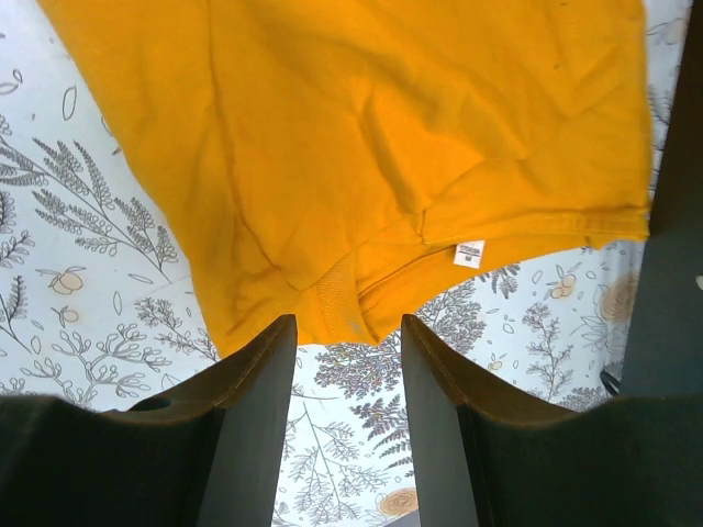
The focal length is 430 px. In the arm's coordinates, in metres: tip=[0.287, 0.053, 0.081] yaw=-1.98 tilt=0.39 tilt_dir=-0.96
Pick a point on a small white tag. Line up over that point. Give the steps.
Small white tag: at (469, 251)
Going straight down, the gripper lands at: (322, 246)
Gap right in the picture ≈ 0.074 m
Gap up in the picture ≈ -0.013 m
Picture right, in the arm's axes = (cos(yaw), sin(yaw)) = (cos(-1.98), sin(-1.98)) = (-0.398, -0.917)
Picture up, in the arm's axes = (-sin(yaw), cos(yaw)) = (0.917, -0.398)
Move = gap right × picture right + gap up × picture up = 0.074 × (-0.398, -0.917) + (-0.013) × (0.917, -0.398) = (-0.041, -0.063) m
New position = tip + move = (0.287, 0.053) + (-0.041, -0.063) = (0.246, -0.010) m
Length of the move = √((-0.041)² + (-0.063)²) = 0.075 m
Lined up before moving (within 0.02 m)? 0.075 ≥ 0.02, so no
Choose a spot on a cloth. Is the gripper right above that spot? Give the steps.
Cloth: at (305, 137)
Going straight down, the gripper lands at: (322, 246)
Gap right in the picture ≈ -0.005 m
Gap up in the picture ≈ 0.050 m
Picture right, in the arm's axes = (cos(yaw), sin(yaw)) = (cos(-1.98), sin(-1.98)) = (-0.398, -0.917)
Picture up, in the arm's axes = (-sin(yaw), cos(yaw)) = (0.917, -0.398)
Move = gap right × picture right + gap up × picture up = -0.005 × (-0.398, -0.917) + 0.050 × (0.917, -0.398) = (0.048, -0.015) m
New position = tip + move = (0.287, 0.053) + (0.048, -0.015) = (0.335, 0.038) m
Length of the move = √(0.048² + (-0.015)²) = 0.050 m
Lined up (within 0.02 m)? 0.050 ≥ 0.02, so no
